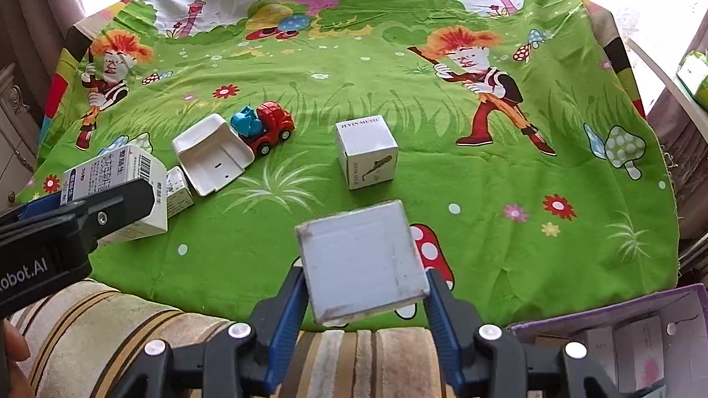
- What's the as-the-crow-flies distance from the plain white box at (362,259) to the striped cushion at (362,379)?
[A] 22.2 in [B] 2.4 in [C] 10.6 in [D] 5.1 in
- B
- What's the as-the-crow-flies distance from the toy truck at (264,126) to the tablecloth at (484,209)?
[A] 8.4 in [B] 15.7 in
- A
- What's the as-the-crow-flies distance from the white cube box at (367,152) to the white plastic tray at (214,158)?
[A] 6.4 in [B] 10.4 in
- A
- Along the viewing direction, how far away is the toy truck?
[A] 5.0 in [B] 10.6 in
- B
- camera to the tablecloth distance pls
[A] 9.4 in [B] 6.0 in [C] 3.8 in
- A
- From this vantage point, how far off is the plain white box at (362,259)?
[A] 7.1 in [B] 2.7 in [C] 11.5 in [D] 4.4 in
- D
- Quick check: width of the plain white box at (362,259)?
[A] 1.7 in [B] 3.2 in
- A
